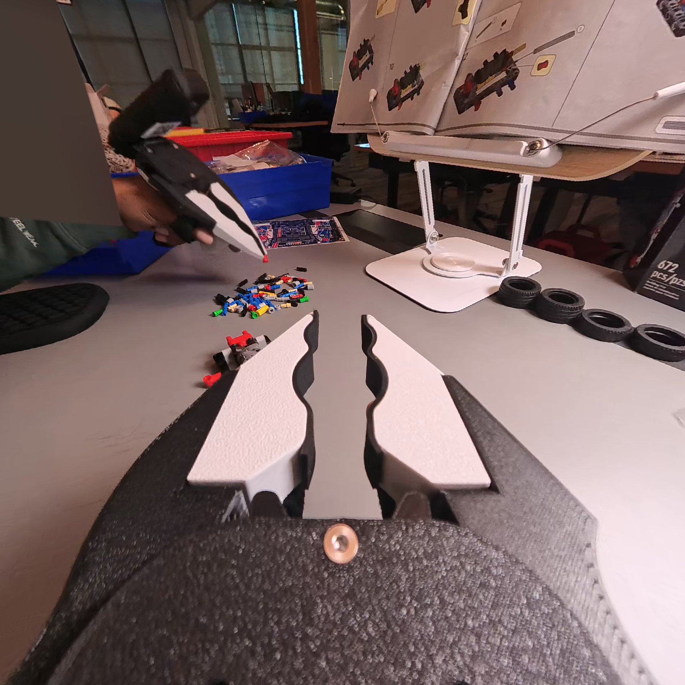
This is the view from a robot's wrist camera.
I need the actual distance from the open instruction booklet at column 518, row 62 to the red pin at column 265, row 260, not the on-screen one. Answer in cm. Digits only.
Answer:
30.9
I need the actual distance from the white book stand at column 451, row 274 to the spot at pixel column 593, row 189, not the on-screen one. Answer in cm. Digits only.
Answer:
148.0
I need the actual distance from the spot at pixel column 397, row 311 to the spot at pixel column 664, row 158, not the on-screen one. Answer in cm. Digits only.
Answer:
143.4
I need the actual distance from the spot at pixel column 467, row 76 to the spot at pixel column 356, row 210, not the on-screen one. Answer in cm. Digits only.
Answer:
42.2
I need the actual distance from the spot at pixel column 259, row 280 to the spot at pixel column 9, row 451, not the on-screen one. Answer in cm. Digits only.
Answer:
29.4
